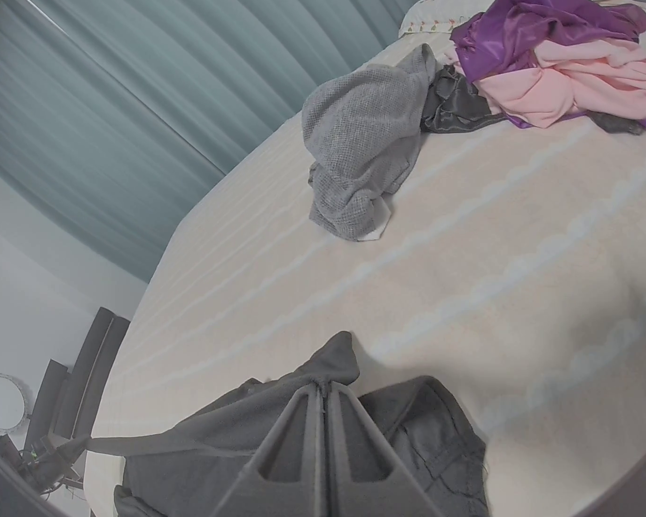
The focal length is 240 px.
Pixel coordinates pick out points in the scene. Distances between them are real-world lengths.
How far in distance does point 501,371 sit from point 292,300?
0.699 feet

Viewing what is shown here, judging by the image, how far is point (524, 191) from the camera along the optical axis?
0.167m

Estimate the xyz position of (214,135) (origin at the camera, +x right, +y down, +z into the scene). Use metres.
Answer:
(-0.648, -0.737, 1.291)

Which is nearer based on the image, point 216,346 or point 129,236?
point 216,346

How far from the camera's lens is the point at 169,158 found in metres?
1.350

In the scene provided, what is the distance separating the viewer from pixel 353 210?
0.227 meters

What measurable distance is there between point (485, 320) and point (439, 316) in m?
0.033

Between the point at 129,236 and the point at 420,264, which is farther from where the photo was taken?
the point at 129,236

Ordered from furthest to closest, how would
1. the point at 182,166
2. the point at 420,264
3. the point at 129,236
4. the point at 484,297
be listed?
1. the point at 129,236
2. the point at 182,166
3. the point at 420,264
4. the point at 484,297

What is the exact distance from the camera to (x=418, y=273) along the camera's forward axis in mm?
195

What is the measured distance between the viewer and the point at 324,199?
10.05 inches

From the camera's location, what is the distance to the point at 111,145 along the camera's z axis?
3.943 feet

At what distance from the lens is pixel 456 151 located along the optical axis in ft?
0.802

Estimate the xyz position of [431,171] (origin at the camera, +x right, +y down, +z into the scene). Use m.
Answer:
(0.122, -0.097, 0.251)

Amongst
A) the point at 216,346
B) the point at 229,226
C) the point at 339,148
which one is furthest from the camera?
the point at 229,226

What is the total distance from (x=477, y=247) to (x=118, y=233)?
7.962 feet

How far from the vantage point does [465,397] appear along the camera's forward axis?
12.4 centimetres

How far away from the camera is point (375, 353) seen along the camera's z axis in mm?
179

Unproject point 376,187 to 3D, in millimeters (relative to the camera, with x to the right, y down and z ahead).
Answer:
(58, -76, 255)

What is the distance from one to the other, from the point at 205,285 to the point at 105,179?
172.0 centimetres

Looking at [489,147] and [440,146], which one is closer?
[489,147]

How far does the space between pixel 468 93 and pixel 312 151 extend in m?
0.213

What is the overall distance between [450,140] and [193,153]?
5.079 ft
